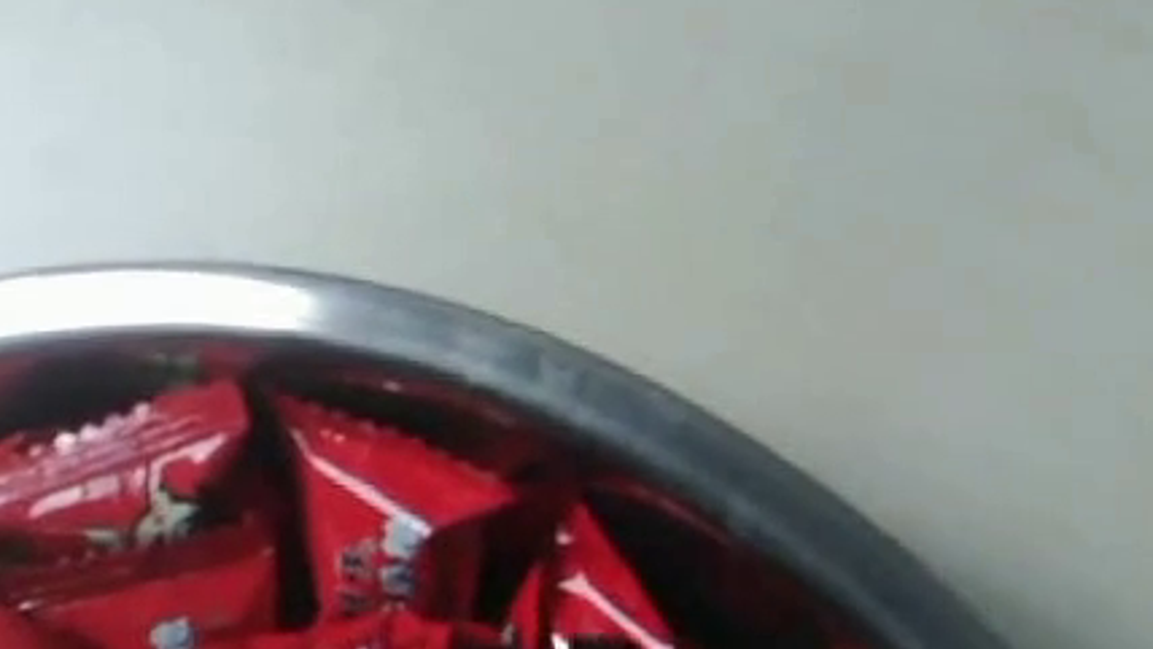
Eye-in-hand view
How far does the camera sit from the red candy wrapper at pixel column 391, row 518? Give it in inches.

5.4 inches, roughly.

